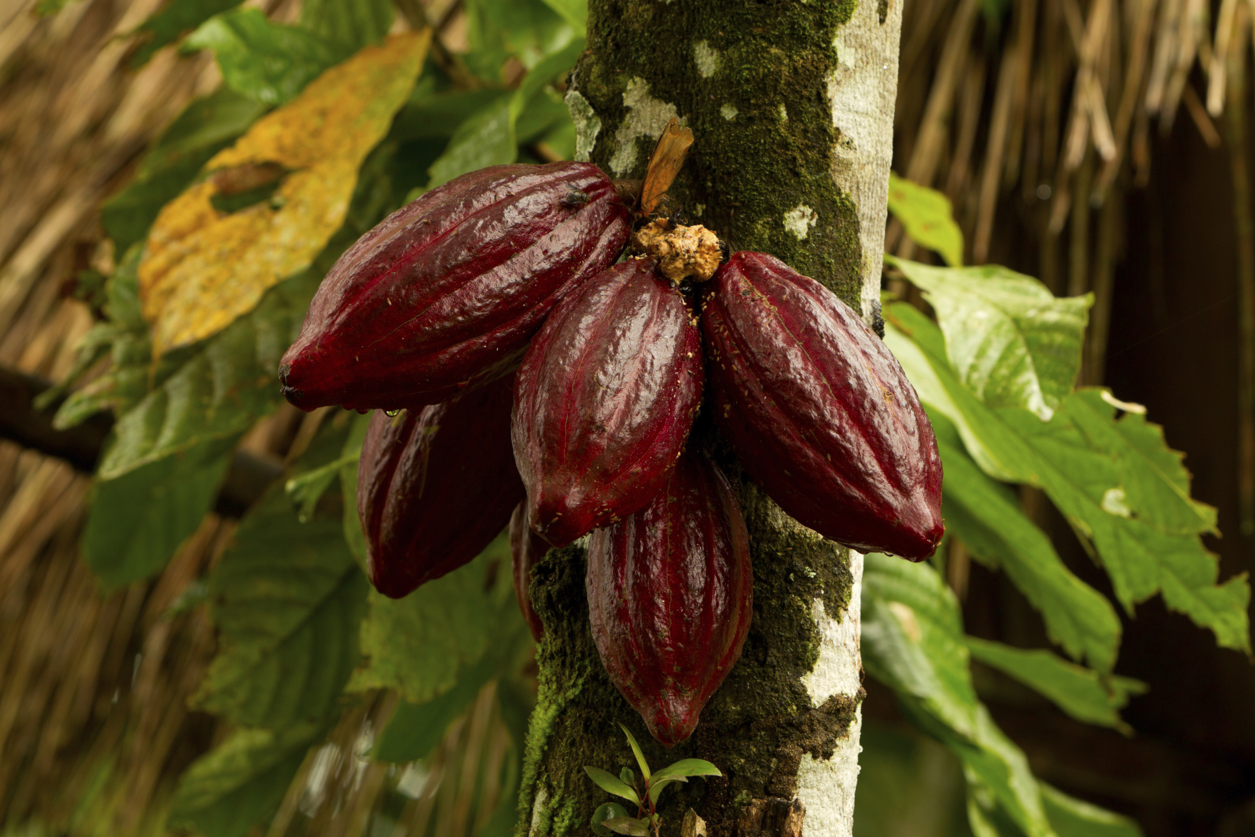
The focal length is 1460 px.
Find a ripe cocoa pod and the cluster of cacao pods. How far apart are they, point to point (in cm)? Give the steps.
Ripe cocoa pod: at (452, 286), depth ≈ 61.5 cm
Cluster of cacao pods: at (606, 414), depth ≈ 58.8 cm
Gap across the image ≈ 8.5 cm
Depth gap = 61.5 − 58.8 = 2.7 cm
Straight-line distance = √(gap across the image² + depth gap²) = √(8.5² + 2.7²) = 8.9 cm
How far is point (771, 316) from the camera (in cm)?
61.2
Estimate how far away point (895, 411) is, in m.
0.602
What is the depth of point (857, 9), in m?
0.685
